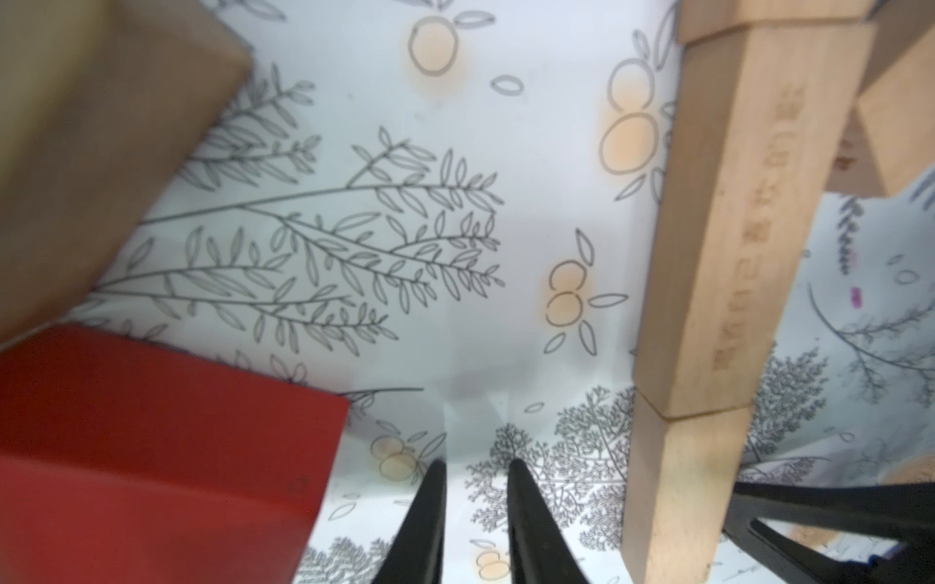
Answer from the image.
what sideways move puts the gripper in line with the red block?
Left 4.9 centimeters.
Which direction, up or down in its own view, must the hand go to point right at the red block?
Up.
